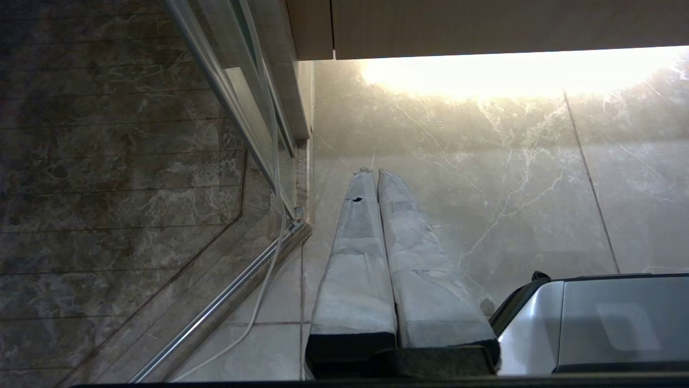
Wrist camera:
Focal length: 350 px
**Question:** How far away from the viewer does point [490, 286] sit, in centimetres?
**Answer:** Depth: 38.0 centimetres.

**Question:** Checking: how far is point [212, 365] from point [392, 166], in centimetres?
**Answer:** About 30.5 centimetres, straight-line.

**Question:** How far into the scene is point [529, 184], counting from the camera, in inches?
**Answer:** 16.5 inches from the camera.

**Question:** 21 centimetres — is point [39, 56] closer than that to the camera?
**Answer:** no

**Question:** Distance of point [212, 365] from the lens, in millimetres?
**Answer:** 368 millimetres from the camera.

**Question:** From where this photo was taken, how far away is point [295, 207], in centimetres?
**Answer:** 41.4 centimetres.

